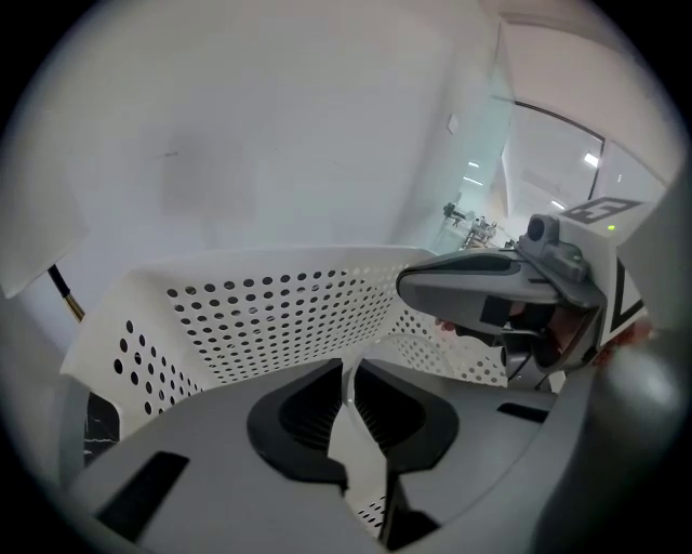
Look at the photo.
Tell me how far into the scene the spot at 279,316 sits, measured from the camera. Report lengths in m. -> 0.158 meters.
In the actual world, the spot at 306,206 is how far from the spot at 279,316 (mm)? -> 426 millimeters.
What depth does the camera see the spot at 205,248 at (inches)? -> 14.6 inches.
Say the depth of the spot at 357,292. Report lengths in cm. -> 19.7 centimeters.
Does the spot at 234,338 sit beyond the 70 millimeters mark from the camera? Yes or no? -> Yes.
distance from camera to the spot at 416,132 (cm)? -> 50.8 centimeters.
